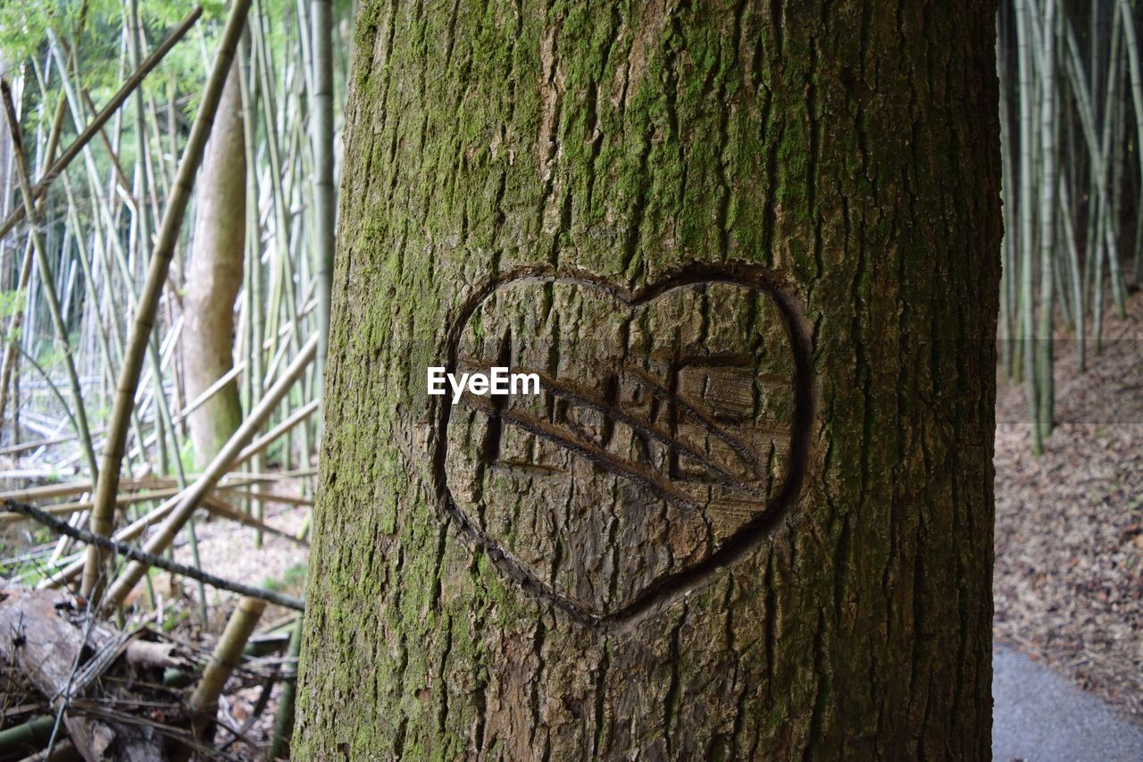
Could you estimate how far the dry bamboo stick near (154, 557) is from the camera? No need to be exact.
3.38 meters
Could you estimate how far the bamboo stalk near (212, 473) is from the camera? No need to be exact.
3.74 meters
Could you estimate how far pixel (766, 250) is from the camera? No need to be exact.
2.20 meters
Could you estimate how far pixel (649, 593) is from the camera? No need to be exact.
2.19 meters
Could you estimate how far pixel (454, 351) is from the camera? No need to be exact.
2.29 meters
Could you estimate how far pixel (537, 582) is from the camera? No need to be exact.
2.22 meters
